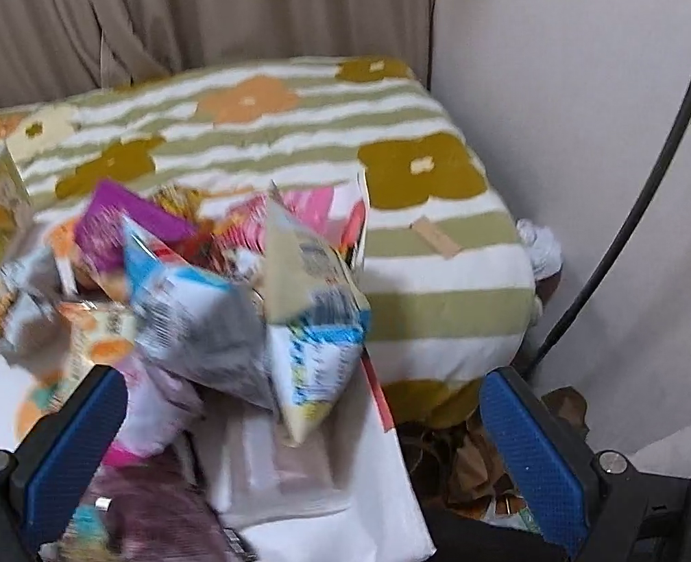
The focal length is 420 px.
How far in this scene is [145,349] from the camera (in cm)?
23.4

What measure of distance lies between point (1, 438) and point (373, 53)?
153.0 cm

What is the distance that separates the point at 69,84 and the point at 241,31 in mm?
721

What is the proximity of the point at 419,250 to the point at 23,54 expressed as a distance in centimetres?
163.6

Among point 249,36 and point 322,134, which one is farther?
point 249,36

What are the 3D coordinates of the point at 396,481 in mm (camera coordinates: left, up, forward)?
(-32, -116, 224)

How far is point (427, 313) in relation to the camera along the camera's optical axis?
618 millimetres

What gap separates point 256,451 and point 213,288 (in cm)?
12.0

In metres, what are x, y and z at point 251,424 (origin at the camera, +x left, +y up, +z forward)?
(0.062, -0.099, 0.270)

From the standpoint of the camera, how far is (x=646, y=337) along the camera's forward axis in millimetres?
559

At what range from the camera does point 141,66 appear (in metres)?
1.220

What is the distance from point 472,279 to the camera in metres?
0.638

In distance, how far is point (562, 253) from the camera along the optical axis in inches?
31.63

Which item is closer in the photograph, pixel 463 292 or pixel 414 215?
pixel 463 292

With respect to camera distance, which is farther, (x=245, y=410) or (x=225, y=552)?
(x=245, y=410)

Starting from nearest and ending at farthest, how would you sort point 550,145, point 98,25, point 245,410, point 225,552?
point 225,552 → point 245,410 → point 550,145 → point 98,25

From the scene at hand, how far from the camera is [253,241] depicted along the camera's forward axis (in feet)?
1.140

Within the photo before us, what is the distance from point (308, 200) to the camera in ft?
1.326

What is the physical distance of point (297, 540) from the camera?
23.7cm

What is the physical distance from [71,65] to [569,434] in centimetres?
174.6

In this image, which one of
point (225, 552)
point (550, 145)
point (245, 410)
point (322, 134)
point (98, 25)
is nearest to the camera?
point (225, 552)

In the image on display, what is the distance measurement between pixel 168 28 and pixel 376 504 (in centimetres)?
149.8

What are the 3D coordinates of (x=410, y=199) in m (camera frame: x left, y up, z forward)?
(-0.120, 0.147, 0.754)
